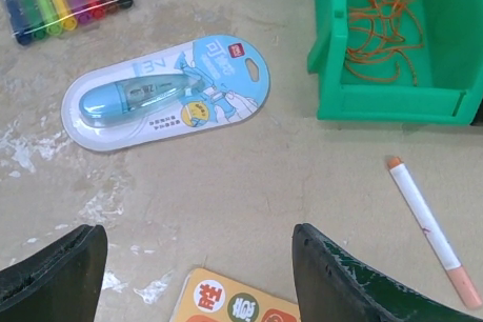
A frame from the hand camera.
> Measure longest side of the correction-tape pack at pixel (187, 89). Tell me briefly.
I'd guess 169 mm.
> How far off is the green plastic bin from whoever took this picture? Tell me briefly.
I'd say 349 mm.
